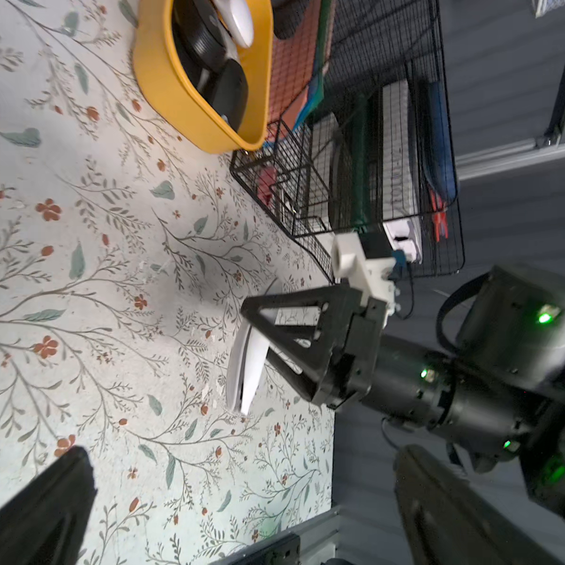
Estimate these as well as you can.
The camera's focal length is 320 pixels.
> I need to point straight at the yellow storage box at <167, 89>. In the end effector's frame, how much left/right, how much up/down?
6.7 centimetres to the left, 10.5 centimetres up
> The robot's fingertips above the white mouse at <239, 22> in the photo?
No
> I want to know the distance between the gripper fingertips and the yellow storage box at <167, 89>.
Approx. 30.3 centimetres
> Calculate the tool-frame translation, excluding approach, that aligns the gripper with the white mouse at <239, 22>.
0.1 centimetres to the left, 17.3 centimetres up
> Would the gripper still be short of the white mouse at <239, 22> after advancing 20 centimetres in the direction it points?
Yes
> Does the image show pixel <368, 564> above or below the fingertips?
Below
